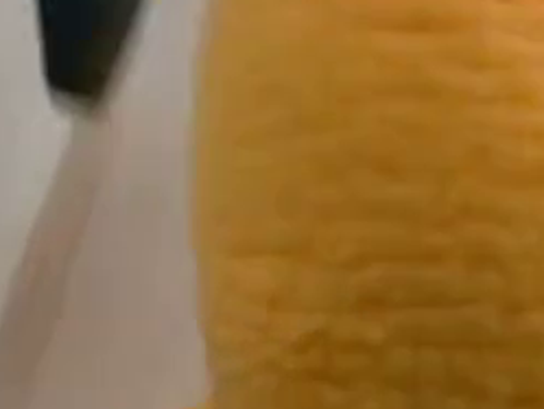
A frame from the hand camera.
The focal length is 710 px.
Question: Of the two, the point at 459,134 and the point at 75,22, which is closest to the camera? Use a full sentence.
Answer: From the camera's viewpoint, the closer of the point at 459,134 and the point at 75,22 is the point at 459,134.

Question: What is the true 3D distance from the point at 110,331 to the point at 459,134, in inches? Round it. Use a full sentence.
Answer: The real-world distance between the point at 110,331 and the point at 459,134 is approximately 7 inches.

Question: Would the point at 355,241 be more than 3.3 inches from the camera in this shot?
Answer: No

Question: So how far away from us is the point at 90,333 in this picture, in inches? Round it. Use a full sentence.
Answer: The estimated depth of the point at 90,333 from the camera is 8 inches.

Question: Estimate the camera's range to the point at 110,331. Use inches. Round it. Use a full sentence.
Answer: Along the camera's viewing axis, the point at 110,331 is 8 inches out.

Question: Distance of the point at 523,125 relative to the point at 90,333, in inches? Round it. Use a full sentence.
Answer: A string stretched from the point at 90,333 to the point at 523,125 would measure 7 inches.

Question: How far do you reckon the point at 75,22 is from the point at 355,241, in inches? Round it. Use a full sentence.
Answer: The distance of the point at 75,22 from the point at 355,241 is about 2 inches.

